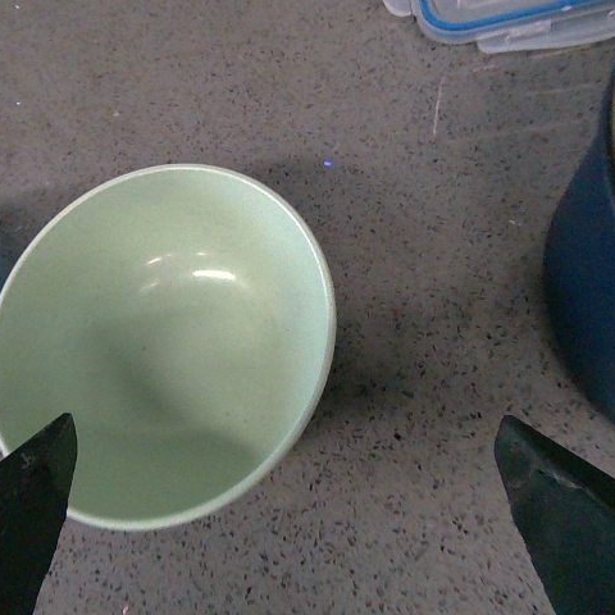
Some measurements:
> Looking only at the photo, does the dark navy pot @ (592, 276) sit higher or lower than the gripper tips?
In the photo, the dark navy pot @ (592, 276) appears higher than the gripper tips.
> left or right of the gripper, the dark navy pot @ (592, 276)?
That's right.
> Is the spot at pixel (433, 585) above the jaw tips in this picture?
No.
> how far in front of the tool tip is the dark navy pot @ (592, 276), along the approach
58 mm or so.
